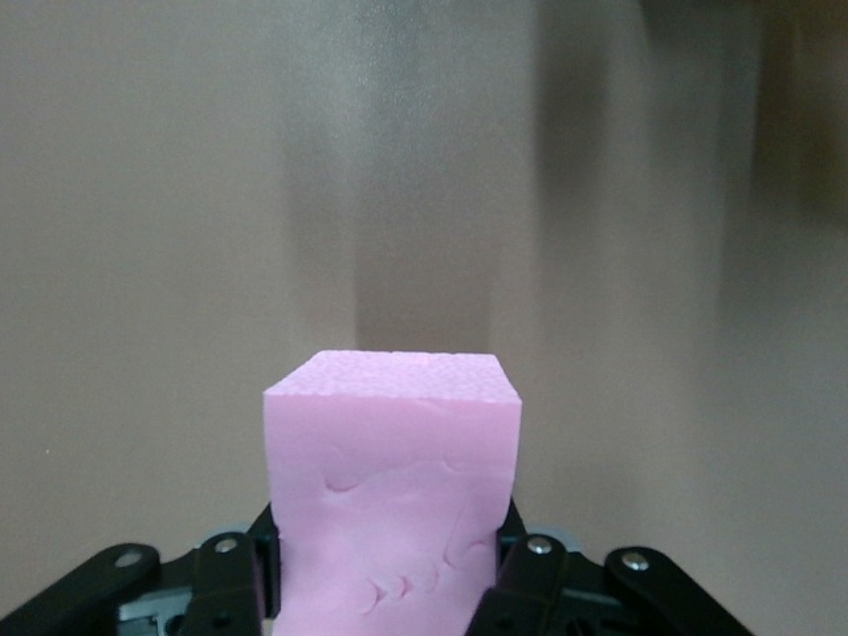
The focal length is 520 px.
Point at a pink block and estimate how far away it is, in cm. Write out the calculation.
Pixel: (392, 447)
Endpoints: (270, 493), (510, 493)
Apparent size = 510 - 270 = 240 px
True size ≈ 5.7 cm
Distance from the camera = focal length × true size / apparent size = 520 × 5.7 / 240 = 12.3 cm
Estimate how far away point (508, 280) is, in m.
0.234
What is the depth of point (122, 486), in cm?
25.2
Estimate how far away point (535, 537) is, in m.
0.118
